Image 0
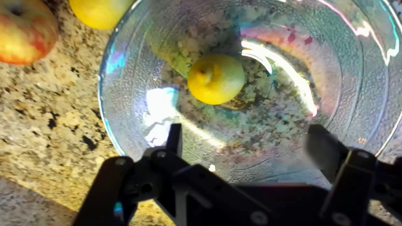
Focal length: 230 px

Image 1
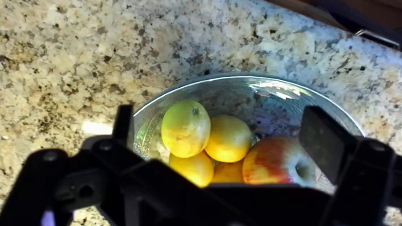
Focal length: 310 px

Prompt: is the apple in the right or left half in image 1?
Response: Right.

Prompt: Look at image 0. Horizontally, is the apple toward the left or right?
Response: Left.

